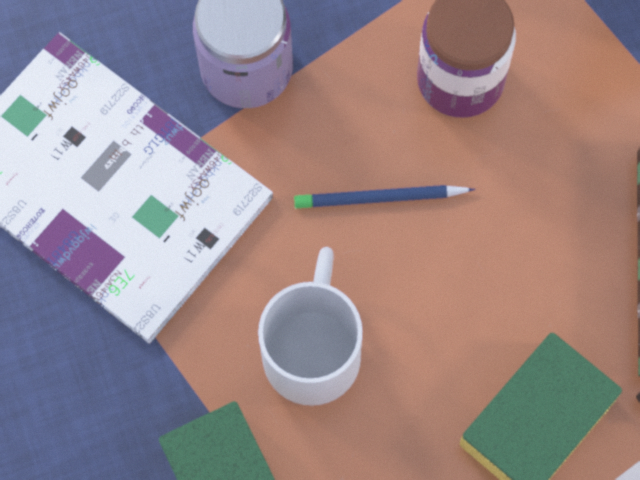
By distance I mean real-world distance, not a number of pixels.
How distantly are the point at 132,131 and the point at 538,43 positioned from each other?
33.1cm

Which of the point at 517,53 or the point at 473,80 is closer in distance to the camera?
the point at 473,80

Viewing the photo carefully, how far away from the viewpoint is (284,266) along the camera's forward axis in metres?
1.30

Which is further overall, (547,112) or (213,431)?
(547,112)

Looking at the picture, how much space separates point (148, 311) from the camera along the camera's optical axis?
1273 millimetres

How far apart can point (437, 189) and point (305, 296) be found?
14.6 centimetres

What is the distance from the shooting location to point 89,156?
1.31 meters

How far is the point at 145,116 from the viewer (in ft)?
4.33

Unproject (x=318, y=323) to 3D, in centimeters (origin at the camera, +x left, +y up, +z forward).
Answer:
(0.1, -6.3, 127.9)

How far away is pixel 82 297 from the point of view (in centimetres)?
129.1

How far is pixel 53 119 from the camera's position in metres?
1.32

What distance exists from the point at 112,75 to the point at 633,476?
839 millimetres

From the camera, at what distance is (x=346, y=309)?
4.026 ft

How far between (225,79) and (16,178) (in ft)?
0.59

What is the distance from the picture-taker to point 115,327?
4.211 feet

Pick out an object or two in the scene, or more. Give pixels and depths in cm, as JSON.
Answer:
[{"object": "sponge", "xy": [540, 413], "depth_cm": 122.5}, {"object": "jar", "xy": [465, 55], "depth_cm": 123.4}]

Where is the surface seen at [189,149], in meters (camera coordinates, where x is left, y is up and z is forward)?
(0.101, 0.070, 1.312)
